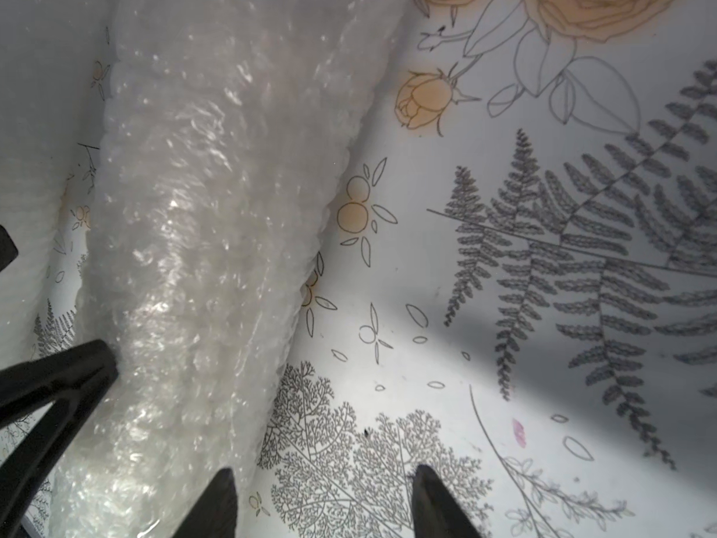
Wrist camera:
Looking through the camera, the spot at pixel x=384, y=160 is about 14.1 centimetres away.
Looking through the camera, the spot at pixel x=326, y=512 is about 16.4 centimetres away.
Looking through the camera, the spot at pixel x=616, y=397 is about 12.0 centimetres away.
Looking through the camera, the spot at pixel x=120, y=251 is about 10.9 centimetres away.
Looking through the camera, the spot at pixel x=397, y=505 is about 15.1 centimetres away.
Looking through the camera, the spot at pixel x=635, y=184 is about 11.4 centimetres away.
